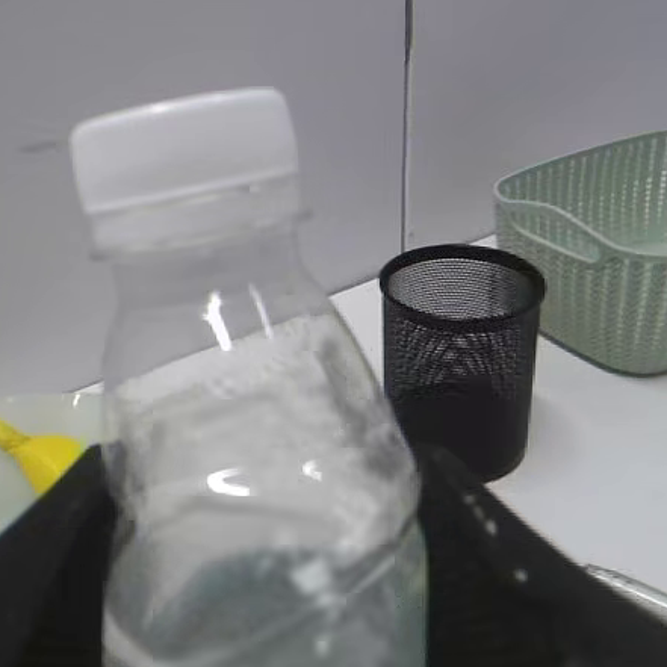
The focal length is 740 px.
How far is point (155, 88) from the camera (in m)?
0.443
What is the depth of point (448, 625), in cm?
9.7
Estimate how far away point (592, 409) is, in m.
0.434
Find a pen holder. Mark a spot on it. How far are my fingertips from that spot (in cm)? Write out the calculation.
Where the fingertips would meet: at (266, 518), depth: about 12.0 cm
Pen holder: at (462, 350), depth: about 35.3 cm
Ahead = object depth - fingertip depth = 35.3 - 12.0 = 23.3 cm
Right of the fingertips: about 9.8 cm
Down from the fingertips: about -1.1 cm
Straight-line distance = sqrt(ahead^2 + right^2 + down^2) = sqrt(23.3^2 + 9.8^2 + (-1.1)^2) = 25.3 cm
